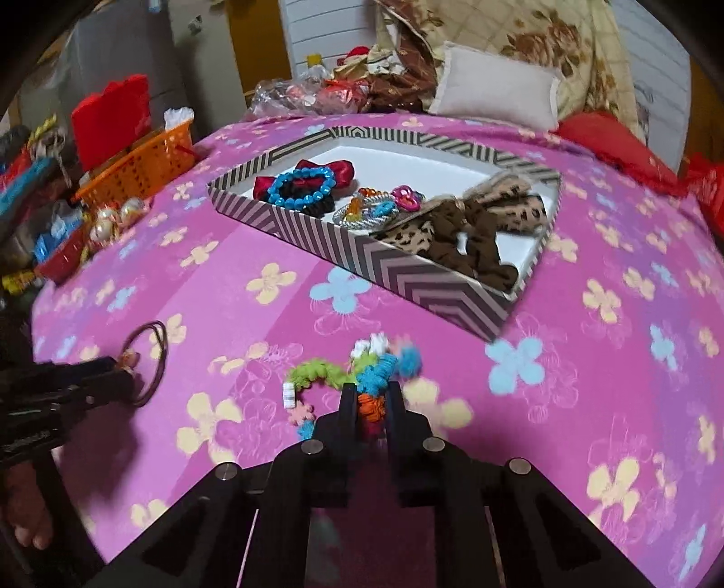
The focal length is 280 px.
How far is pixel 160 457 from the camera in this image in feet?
0.37

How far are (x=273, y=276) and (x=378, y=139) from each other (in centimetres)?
27.2

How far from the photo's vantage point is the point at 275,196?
0.749 feet

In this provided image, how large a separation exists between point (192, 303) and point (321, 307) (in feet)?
0.36

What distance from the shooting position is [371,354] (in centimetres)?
13.3

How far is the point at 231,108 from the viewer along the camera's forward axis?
1097 millimetres

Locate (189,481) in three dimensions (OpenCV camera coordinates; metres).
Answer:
(-0.090, 0.083, 0.106)

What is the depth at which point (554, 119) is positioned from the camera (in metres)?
0.52

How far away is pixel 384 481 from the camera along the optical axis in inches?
4.15

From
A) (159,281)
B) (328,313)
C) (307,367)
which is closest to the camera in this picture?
(307,367)

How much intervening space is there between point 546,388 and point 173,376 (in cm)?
21.9

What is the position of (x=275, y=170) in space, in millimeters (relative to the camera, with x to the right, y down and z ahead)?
(-116, -199, 316)

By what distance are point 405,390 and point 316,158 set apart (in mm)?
355

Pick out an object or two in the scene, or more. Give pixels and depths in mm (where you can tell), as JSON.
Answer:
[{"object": "blue bead bracelet", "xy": [301, 187]}, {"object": "striped box", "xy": [407, 267], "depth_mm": 142}, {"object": "colourful beaded bracelet", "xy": [358, 366]}]

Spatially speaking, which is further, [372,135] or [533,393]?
[372,135]

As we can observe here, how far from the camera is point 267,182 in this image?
0.24 metres

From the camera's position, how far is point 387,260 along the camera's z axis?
148 millimetres

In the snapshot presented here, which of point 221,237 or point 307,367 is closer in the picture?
point 307,367
